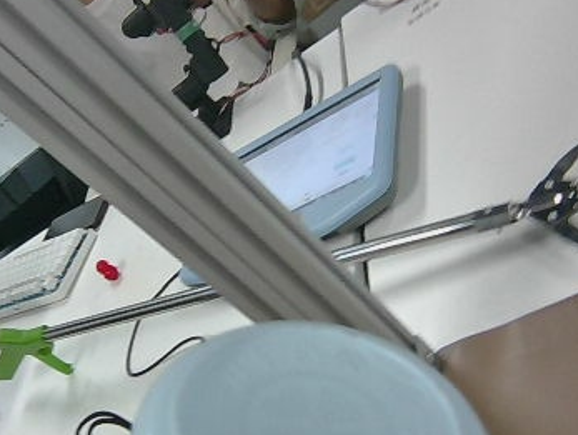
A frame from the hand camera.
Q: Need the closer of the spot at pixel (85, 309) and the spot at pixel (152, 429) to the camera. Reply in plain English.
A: It looks like the spot at pixel (152, 429) is nearer.
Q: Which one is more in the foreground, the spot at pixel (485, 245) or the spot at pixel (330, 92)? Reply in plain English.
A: The spot at pixel (485, 245) is closest.
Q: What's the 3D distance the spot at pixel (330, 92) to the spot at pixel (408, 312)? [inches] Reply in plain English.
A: It comes to 16.4 inches.
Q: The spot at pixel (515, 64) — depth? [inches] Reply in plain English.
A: It's roughly 32.2 inches from the lens.
